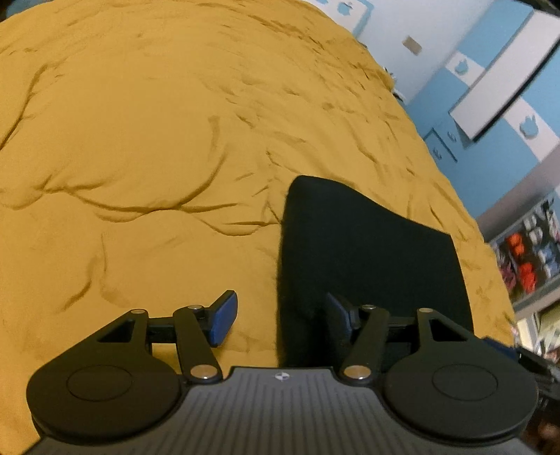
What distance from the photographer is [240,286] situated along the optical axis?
0.19 meters

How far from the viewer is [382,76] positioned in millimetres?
1039

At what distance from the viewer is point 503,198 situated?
40.82 inches

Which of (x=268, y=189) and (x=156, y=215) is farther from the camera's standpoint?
(x=268, y=189)

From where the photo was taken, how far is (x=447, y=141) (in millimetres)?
1433

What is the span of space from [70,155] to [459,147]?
184.0cm

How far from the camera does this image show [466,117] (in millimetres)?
1266

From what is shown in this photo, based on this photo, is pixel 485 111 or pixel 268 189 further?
pixel 485 111

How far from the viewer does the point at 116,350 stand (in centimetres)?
6.3

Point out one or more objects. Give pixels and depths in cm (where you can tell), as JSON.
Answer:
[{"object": "pants", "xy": [368, 252]}, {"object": "bedspread", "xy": [139, 157], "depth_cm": 23.0}]

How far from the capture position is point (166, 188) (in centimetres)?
21.3

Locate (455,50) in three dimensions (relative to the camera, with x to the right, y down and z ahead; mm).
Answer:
(1367, -1421, 1317)

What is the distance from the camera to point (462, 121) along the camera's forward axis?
4.265 ft

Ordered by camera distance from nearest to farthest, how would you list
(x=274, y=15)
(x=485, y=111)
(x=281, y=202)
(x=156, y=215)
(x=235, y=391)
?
(x=235, y=391) < (x=156, y=215) < (x=281, y=202) < (x=274, y=15) < (x=485, y=111)

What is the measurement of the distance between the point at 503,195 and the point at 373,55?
1281 mm

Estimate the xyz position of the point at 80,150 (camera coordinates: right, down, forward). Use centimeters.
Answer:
(-20.6, -8.6, 20.7)

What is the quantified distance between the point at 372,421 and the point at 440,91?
7.150 feet

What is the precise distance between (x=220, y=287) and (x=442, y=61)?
7.474 ft
